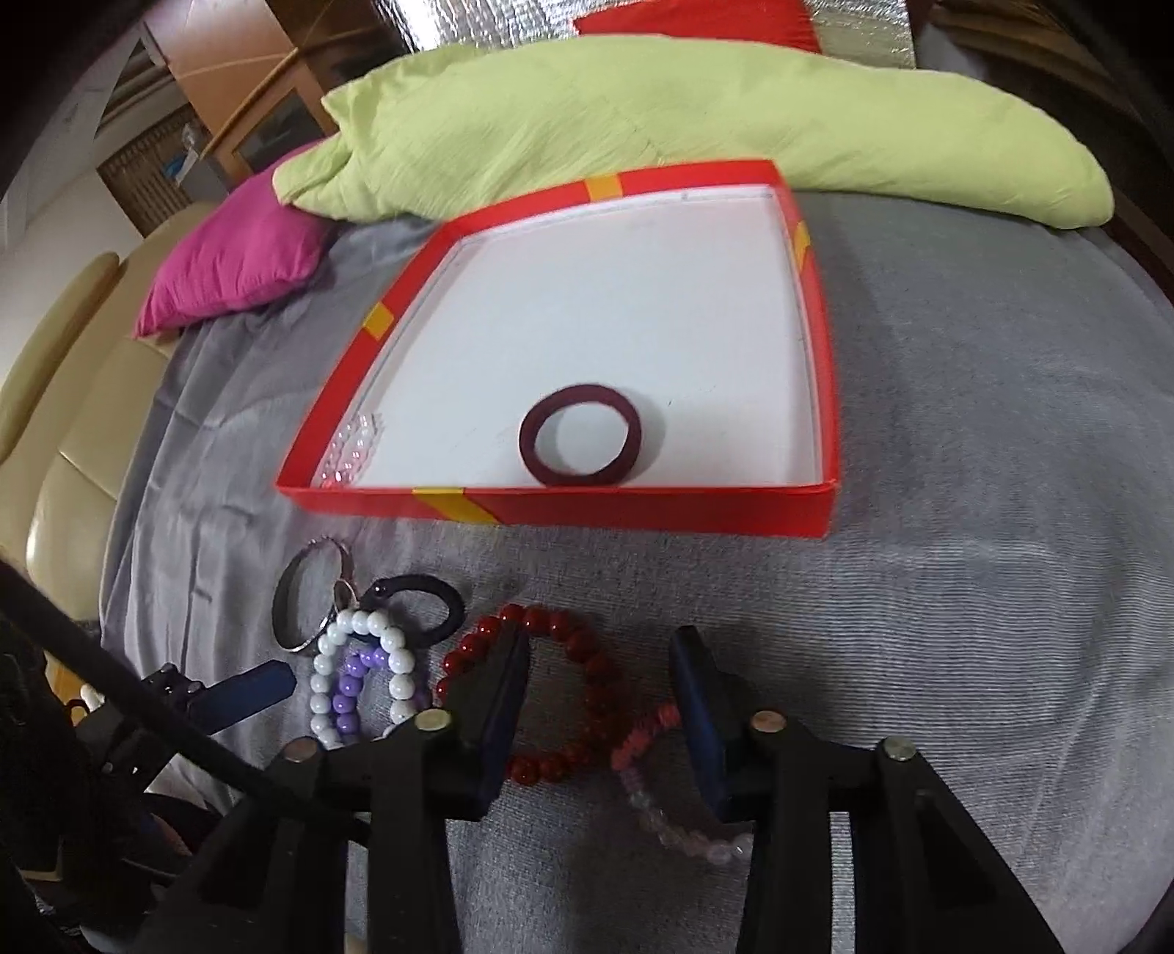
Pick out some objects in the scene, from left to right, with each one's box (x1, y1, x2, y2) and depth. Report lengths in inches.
- black bangle: [271, 536, 354, 652]; 7.4 in
- white bead bracelet: [309, 609, 417, 749]; 6.4 in
- pink clear bead bracelet: [314, 413, 379, 487]; 9.3 in
- black bangle: [356, 574, 467, 650]; 6.2 in
- red bead bracelet: [434, 603, 631, 786]; 4.9 in
- maroon hair tie: [519, 384, 642, 487]; 6.3 in
- pink clear bead bracelet: [610, 703, 754, 867]; 3.9 in

